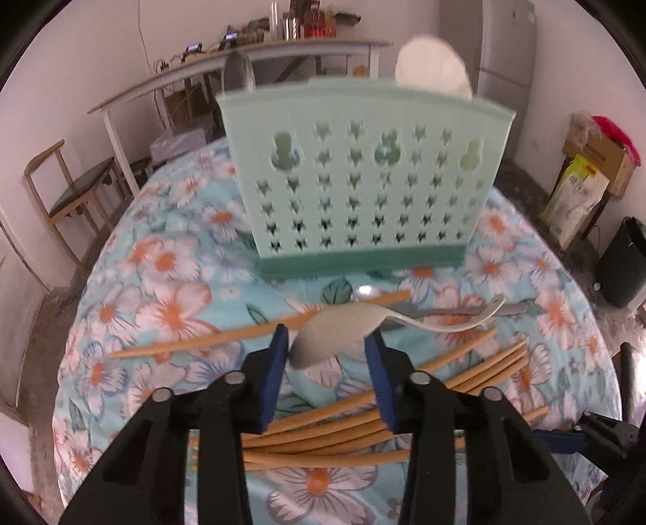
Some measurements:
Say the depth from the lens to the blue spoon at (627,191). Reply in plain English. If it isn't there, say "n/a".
n/a

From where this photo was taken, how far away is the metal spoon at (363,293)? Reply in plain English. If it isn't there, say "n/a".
Roughly 178 millimeters.

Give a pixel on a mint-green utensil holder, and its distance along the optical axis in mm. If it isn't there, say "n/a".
(363,182), 140 millimeters

